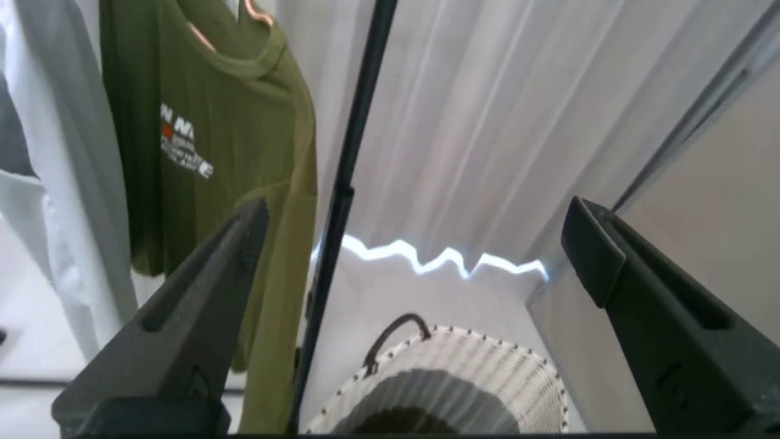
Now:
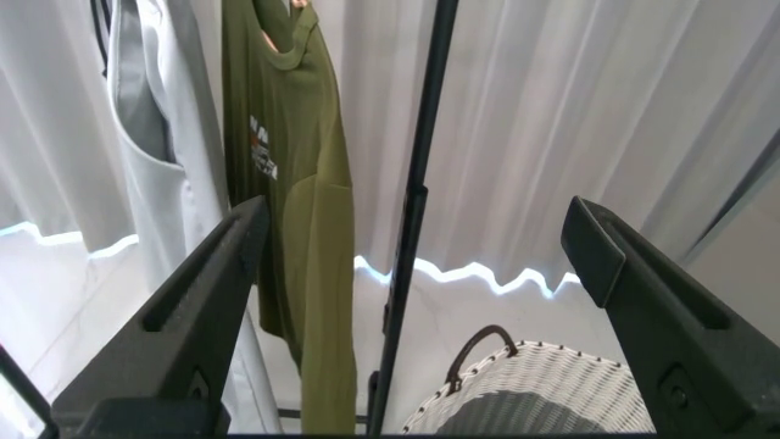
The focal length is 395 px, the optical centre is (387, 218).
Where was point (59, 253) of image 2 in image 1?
out of view
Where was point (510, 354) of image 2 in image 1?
[423, 338]
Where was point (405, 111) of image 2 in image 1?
[339, 90]
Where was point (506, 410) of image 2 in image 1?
[417, 385]
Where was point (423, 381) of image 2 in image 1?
[343, 355]
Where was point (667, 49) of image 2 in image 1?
[586, 58]
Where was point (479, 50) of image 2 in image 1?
[417, 36]
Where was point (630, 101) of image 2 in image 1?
[551, 102]
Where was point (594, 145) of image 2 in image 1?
[516, 140]
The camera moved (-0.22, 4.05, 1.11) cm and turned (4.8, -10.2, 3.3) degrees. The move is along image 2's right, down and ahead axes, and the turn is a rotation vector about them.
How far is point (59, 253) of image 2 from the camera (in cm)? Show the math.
In image 1: out of view, so can't triangulate
Depth ≈ 130.0 cm
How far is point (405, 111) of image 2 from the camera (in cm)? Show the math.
In image 1: (339, 90)
Lens distortion: small
Without the rotation = (339, 90) rotated by (-4.8, 10.2, -3.3) degrees = (404, 127)
Parallax in y = 127 − 111 = 16 px
Pixels from centre = 127 − 218 = -91 px
Depth = (focal length × move down − pixels from centre × move ahead) / parallax = (395 × 4.05 − (-91) × 1.11) / 16 = (1599.75 − (-101.01)) / 16 = 1700.76 / 16 = 106.3 cm
